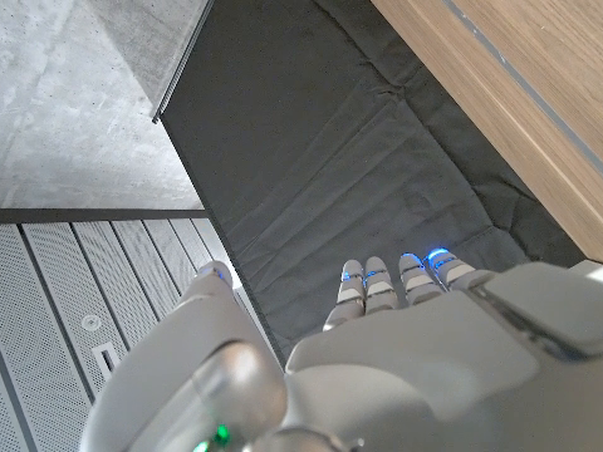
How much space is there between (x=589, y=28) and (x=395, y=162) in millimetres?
544

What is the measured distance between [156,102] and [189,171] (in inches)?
15.26

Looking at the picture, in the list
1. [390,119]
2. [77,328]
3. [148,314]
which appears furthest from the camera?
[148,314]

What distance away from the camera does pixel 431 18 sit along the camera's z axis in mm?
460

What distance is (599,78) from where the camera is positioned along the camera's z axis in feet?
0.809

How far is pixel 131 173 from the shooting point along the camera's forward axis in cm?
156.9

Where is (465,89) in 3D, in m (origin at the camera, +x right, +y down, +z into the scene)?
(0.303, -0.230, 0.523)

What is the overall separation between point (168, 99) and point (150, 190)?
25.85 inches

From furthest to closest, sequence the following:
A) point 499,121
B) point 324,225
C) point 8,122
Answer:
point 8,122, point 324,225, point 499,121

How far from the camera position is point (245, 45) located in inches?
40.70

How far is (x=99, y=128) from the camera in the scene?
49.77 inches

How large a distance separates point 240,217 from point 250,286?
240 millimetres

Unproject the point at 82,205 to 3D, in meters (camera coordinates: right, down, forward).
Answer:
(-1.190, -0.100, 1.529)

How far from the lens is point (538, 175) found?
48.2 centimetres

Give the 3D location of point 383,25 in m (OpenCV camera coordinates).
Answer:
(0.215, -0.478, 0.748)

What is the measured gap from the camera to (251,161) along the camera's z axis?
102.6 cm

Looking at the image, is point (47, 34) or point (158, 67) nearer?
point (47, 34)

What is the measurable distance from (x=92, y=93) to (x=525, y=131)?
1416mm

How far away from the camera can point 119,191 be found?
1617mm

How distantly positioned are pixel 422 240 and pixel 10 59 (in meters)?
1.365

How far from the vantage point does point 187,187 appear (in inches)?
77.07

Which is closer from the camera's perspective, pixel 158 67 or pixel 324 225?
pixel 324 225

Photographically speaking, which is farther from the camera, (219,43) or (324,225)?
(219,43)
